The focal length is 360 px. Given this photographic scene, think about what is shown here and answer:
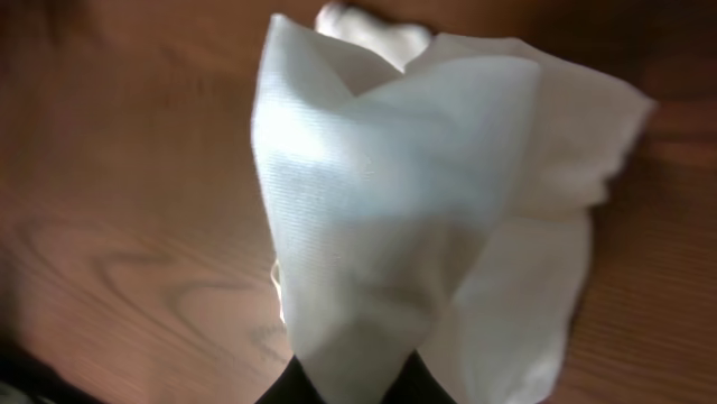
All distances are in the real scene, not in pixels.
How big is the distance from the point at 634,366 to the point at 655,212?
0.338 ft

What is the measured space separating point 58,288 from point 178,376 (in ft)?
0.58

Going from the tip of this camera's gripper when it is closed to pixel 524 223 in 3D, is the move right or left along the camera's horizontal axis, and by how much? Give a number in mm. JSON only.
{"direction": "right", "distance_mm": 111}

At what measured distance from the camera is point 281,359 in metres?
0.32

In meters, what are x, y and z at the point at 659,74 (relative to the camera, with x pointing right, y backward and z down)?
(0.179, -0.212, -0.074)

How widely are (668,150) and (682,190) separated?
25 mm

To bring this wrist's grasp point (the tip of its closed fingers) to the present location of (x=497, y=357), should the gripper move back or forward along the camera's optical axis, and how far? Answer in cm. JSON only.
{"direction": "forward", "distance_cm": 15.8}

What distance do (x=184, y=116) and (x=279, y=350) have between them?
0.736ft

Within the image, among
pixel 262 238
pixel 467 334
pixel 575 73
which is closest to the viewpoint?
pixel 575 73

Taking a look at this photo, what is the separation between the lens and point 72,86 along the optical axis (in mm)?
356

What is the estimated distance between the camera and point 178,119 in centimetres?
32.2

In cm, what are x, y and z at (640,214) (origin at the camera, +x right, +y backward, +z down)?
(17.8, -22.5, 0.9)

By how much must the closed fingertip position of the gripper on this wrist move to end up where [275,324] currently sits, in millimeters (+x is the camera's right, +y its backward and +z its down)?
(-71, -226, 75)

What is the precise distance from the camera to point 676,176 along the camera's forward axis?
0.22 m

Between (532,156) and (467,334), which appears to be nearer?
(532,156)

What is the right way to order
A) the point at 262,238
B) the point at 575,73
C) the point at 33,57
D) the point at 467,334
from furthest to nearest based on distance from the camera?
the point at 33,57 > the point at 262,238 > the point at 467,334 > the point at 575,73

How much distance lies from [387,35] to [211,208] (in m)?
0.21

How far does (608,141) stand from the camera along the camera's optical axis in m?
0.22

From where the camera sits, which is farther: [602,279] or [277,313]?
[277,313]

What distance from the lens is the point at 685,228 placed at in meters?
0.22

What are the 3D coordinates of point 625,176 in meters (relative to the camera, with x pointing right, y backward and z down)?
(0.168, -0.224, -0.015)

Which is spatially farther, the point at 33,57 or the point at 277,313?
the point at 33,57

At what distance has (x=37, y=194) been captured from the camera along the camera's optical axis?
39.3cm

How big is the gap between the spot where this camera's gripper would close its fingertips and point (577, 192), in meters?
0.20

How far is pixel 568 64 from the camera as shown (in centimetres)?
22.2

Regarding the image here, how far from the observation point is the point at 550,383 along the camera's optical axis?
0.25 meters

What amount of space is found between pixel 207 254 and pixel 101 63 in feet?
0.68
